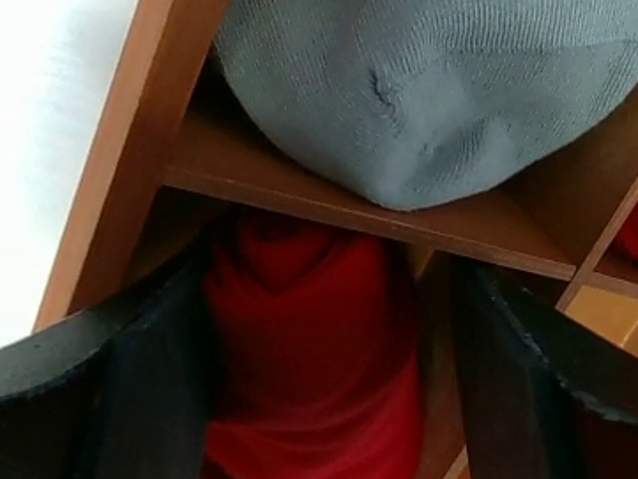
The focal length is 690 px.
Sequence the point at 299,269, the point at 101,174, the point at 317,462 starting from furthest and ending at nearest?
1. the point at 317,462
2. the point at 299,269
3. the point at 101,174

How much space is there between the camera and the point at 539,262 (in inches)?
5.17

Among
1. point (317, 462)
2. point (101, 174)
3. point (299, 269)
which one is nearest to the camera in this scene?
point (101, 174)

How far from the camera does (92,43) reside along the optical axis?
13.4 cm

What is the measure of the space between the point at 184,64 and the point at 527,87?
0.055 m

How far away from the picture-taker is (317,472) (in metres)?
0.146

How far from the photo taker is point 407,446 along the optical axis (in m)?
0.156

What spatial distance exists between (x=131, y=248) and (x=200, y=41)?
0.114 ft

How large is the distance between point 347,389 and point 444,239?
3.5 cm

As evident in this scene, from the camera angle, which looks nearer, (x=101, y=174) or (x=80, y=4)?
(x=101, y=174)

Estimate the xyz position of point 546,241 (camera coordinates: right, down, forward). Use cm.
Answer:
(4.6, 0.0, 13.8)

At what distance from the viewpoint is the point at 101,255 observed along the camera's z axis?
105 millimetres

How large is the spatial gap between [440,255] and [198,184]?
0.226 ft

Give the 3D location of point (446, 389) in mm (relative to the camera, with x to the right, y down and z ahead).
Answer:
(28, 33, 156)

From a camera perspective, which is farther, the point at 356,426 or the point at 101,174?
the point at 356,426

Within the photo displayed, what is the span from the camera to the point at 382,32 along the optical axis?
102 mm

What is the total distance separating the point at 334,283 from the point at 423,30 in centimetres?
4.7

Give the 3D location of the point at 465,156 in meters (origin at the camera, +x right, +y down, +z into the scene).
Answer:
(0.025, -0.014, 0.117)

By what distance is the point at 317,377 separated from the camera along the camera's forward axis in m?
0.132

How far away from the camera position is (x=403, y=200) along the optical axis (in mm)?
118

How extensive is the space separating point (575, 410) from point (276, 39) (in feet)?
0.230

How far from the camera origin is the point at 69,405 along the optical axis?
0.076 meters

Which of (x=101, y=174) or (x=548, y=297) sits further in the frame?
(x=548, y=297)
